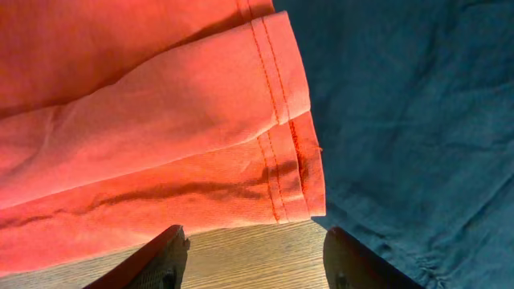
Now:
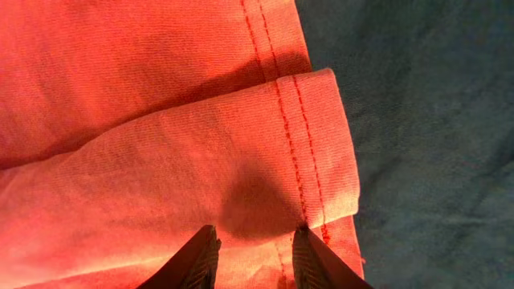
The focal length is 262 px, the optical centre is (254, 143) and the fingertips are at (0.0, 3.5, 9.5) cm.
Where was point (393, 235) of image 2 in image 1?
[346, 139]
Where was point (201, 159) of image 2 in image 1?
[204, 78]
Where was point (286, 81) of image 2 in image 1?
[257, 21]
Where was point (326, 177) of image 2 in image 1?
[286, 80]
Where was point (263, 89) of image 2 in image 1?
[242, 27]
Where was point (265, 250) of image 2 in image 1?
[252, 148]
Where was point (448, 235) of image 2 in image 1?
[385, 136]
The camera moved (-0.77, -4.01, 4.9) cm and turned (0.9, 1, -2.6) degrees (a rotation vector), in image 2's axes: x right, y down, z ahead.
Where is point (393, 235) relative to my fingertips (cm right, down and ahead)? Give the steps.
Same point in image 1: (346, 139)
Lens distortion: small
Corrected for the turn = (346, 139) rotated by (-0.9, -1, 2.6) degrees = (341, 147)
Parallax in y = 147 - 235 = -88 px
Pixels from centre = 147 - 143 = 4 px
Depth = (focal length * move down - pixels from centre * move ahead) / parallax = (262 * (-4.01) - 4 * 4.9) / (-88) = (-1050.62 - 19.6) / (-88) = -1070.22 / (-88) = 12.2 cm
Right of the camera = (x - centre x) * depth / focal length = (393 - 254) * 12.2 / 262 = 6.5 cm
Down from the camera = (y - centre y) * depth / focal length = (235 - 143) * 12.2 / 262 = 4.3 cm
Offset = (right, down, depth) - fingertips = (6.5, 4.3, 12.2) - (0.0, 3.5, 9.5) = (6.5, 0.8, 2.7) cm
Between the fingers? no
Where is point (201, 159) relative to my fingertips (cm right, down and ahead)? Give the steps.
Same point in image 1: (204, 78)
Lens distortion: small
Corrected for the turn = (204, 78) rotated by (-0.9, -1, 2.6) degrees = (202, 80)
Parallax in y = 80 - 159 = -79 px
Pixels from centre = 80 - 143 = -63 px
Depth = (focal length * move down - pixels from centre * move ahead) / parallax = (262 * (-4.01) - (-63) * 4.9) / (-79) = (-1050.62 - (-308.7)) / (-79) = -741.92 / (-79) = 9.4 cm
Right of the camera = (x - centre x) * depth / focal length = (201 - 254) * 9.4 / 262 = -1.9 cm
Down from the camera = (y - centre y) * depth / focal length = (159 - 143) * 9.4 / 262 = 0.6 cm
Offset = (right, down, depth) - fingertips = (-1.9, 0.6, 9.4) - (0.0, 3.5, 9.5) = (-1.9, -2.9, -0.1) cm
Between the fingers? no
